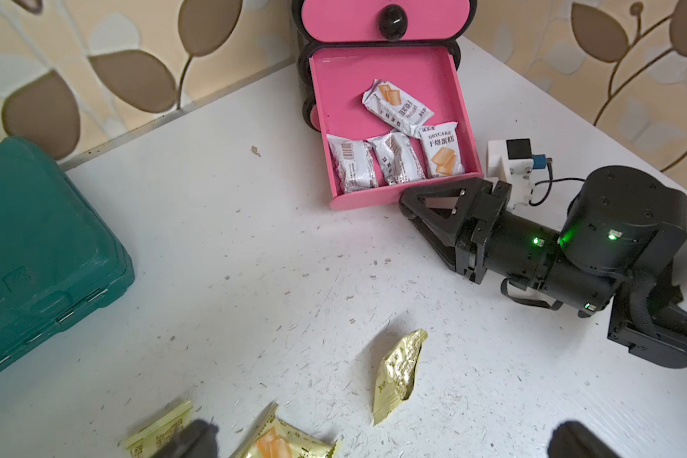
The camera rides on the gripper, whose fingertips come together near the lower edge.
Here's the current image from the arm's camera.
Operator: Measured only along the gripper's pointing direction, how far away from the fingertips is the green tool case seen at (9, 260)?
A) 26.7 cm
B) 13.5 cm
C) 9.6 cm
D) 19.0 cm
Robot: D) 19.0 cm
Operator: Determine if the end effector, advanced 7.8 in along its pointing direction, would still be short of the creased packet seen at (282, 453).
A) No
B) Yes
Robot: A) No
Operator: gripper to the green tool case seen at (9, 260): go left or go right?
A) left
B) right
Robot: A) left
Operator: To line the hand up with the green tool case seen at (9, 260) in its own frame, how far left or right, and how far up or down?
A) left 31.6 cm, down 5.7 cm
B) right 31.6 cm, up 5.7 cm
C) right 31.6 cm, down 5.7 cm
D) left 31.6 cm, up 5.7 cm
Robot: A) left 31.6 cm, down 5.7 cm
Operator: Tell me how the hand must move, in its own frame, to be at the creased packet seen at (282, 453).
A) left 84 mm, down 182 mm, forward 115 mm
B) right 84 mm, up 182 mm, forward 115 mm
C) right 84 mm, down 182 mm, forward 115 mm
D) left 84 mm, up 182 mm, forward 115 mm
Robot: A) left 84 mm, down 182 mm, forward 115 mm
